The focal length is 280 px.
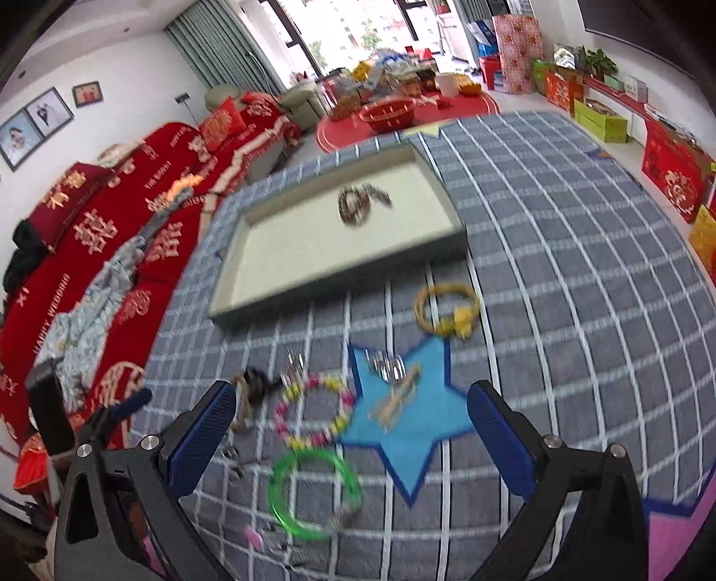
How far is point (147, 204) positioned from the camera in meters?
1.262

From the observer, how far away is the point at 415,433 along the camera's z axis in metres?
0.174

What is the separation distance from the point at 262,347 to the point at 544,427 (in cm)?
26.3

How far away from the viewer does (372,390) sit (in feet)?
0.672

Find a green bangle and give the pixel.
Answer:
[313,492]

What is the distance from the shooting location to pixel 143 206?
124.3cm

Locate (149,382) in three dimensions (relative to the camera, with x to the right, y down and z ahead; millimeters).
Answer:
(-313, 120, 333)

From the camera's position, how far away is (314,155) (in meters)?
1.904

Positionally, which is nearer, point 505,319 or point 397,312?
point 505,319

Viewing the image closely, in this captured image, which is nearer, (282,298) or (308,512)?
(308,512)

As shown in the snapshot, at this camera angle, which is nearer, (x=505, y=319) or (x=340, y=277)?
(x=505, y=319)

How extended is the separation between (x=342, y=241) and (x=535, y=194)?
23.3 centimetres

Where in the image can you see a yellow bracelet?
(445, 309)

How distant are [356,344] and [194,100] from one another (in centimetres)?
338.4

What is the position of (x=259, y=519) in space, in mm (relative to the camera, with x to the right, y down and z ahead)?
(-77, 182, 172)

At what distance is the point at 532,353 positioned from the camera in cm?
16.7

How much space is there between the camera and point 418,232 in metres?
0.272

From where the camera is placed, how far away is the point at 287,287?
0.255 meters

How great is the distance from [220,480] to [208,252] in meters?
0.394
